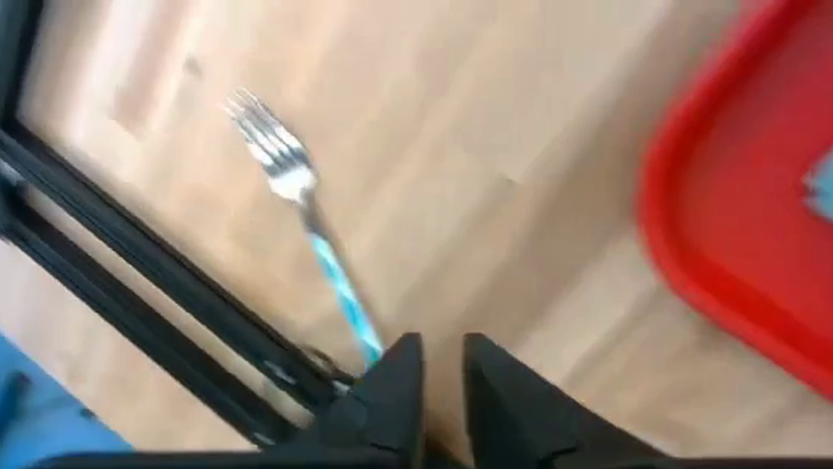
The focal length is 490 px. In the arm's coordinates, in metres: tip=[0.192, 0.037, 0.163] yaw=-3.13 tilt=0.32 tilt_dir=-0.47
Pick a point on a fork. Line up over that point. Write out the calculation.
Fork: at (336, 277)
Going straight down, the gripper lands at: (511, 248)
Error right in the image ~ -0.107 m
Error up in the image ~ -0.023 m
Image right, in the arm's axes = (cos(yaw), sin(yaw)) = (cos(-3.13), sin(-3.13)) = (-1.000, -0.012)
Image up, in the arm's axes = (-sin(yaw), cos(yaw)) = (0.012, -1.000)
Move = error right * image right + error up * image up = -0.107 * (-1.000, -0.012) + (-0.023) * (0.012, -1.000) = (0.107, 0.024) m
Goal = tip + move = (0.192, 0.037) + (0.107, 0.024) = (0.299, 0.061) m
Length of the move = sqrt(0.107**2 + 0.024**2) = 0.110 m
Lined up to begin with (within 0.02 m)? 0.110 >= 0.02, so no
